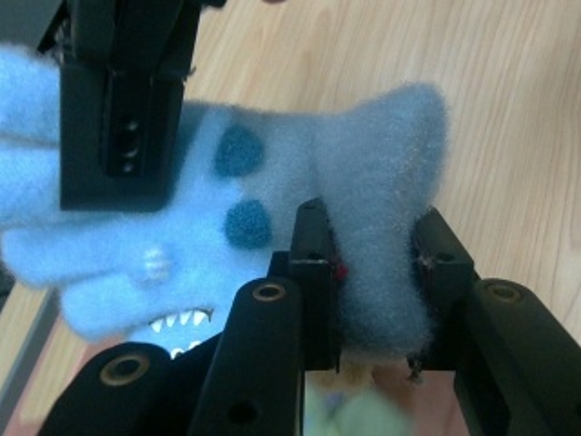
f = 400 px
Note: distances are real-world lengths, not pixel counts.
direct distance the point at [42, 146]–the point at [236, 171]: 49mm
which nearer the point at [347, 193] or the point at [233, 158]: the point at [347, 193]
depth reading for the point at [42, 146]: 105mm
